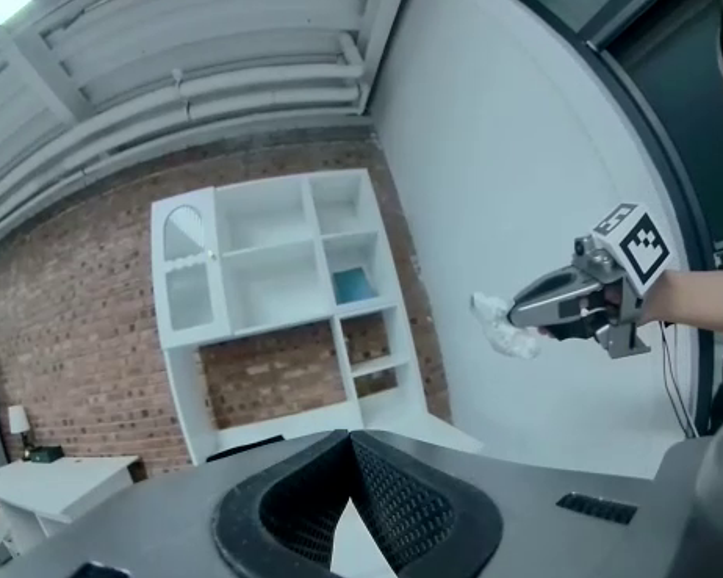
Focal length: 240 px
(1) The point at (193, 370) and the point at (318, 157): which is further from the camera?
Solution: the point at (318, 157)
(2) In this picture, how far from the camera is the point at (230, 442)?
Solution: 0.90 m
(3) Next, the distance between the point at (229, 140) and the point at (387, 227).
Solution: 1.17 m
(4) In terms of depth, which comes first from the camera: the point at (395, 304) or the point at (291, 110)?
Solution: the point at (395, 304)
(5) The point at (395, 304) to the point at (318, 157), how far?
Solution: 1.07 m
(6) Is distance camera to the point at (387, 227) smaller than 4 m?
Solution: yes
